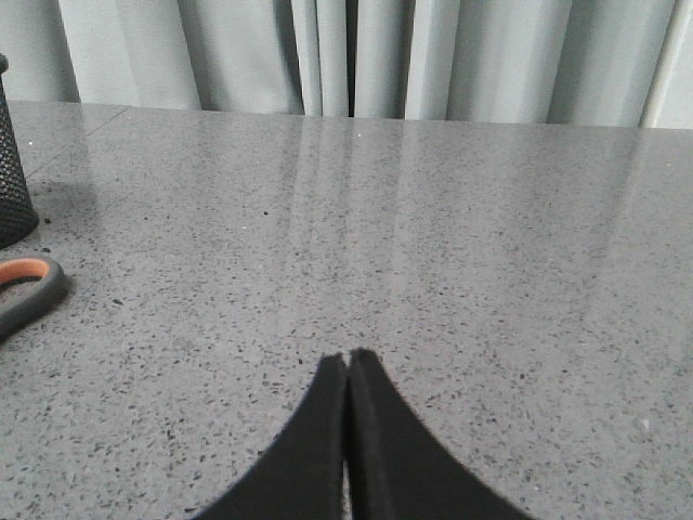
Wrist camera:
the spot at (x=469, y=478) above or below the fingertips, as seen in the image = below
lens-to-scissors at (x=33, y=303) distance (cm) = 24.2
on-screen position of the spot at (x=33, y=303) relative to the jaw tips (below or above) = above
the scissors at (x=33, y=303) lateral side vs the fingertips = left
